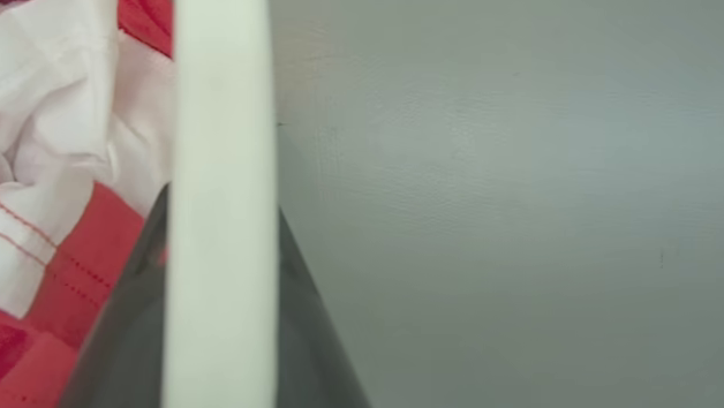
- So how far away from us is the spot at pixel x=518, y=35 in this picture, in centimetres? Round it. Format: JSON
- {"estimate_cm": 33}
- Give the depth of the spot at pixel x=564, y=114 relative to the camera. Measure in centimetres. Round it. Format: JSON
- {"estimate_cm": 33}
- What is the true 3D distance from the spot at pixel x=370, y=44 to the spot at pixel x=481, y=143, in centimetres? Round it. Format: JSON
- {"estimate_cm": 8}
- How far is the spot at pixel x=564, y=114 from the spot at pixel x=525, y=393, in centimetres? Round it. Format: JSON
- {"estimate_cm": 15}
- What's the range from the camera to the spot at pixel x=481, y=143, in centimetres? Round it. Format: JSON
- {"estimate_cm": 33}
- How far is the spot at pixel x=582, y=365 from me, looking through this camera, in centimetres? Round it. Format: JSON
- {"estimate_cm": 33}
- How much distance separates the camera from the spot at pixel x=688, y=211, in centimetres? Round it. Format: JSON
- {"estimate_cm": 32}
